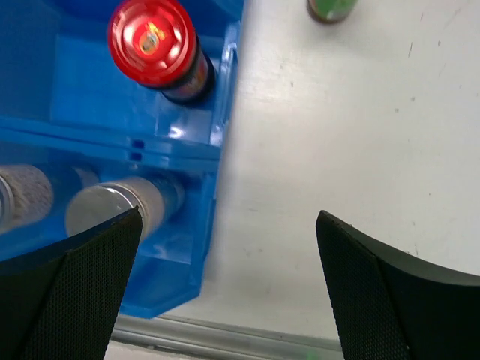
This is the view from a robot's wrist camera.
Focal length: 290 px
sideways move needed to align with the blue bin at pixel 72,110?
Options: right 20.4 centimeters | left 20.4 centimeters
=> left 20.4 centimeters
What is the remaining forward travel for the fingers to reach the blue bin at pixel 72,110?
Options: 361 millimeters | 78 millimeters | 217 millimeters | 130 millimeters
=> 217 millimeters
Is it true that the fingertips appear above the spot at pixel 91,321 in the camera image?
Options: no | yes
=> yes
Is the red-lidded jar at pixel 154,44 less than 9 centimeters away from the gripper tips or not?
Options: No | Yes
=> No
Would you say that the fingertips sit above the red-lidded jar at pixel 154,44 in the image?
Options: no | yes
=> no
